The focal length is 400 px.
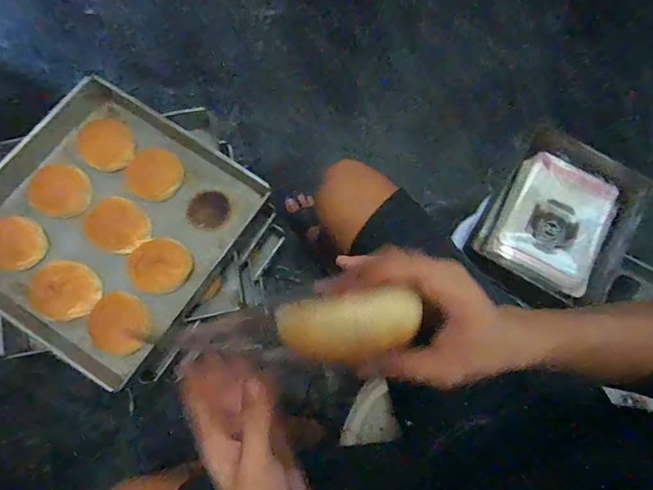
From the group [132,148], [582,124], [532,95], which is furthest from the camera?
[132,148]

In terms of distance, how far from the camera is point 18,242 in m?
0.71

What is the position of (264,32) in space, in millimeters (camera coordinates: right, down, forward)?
(-183, -626, 1221)

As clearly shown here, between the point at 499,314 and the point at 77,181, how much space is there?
762 mm

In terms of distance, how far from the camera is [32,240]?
72.2 cm

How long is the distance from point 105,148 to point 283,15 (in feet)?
2.32

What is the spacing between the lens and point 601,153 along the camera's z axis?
2.092 ft

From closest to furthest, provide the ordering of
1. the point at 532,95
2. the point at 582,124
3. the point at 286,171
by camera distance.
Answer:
1. the point at 582,124
2. the point at 532,95
3. the point at 286,171

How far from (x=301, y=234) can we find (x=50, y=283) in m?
0.50

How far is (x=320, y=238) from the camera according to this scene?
0.98m

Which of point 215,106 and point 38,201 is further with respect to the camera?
point 215,106

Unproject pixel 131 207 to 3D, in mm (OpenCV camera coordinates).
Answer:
(-337, -64, 719)

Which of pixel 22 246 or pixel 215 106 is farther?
pixel 215 106

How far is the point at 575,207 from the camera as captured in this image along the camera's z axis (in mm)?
668

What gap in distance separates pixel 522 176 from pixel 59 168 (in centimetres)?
82.4

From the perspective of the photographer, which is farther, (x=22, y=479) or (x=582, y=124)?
(x=22, y=479)

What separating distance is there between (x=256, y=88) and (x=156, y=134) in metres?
0.54

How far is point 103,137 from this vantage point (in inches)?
30.50

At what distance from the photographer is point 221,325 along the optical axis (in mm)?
752

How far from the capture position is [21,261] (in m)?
0.71

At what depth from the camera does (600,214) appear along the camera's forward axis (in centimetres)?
66.5

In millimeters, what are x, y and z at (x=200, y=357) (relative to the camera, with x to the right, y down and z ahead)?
(-224, 202, 729)

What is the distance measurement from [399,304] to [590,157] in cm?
60.1
